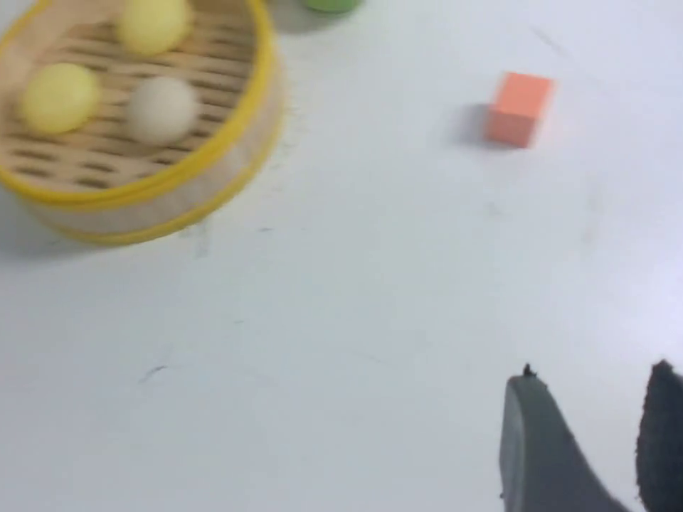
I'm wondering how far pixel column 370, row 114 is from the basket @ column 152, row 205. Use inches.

6.9 in

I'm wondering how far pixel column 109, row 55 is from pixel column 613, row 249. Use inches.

16.1 in

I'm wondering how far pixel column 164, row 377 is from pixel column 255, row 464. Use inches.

3.5 in

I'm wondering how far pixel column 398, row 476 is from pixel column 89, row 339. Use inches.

9.3 in

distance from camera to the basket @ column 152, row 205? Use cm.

45.3 cm

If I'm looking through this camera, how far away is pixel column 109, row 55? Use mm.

523 mm

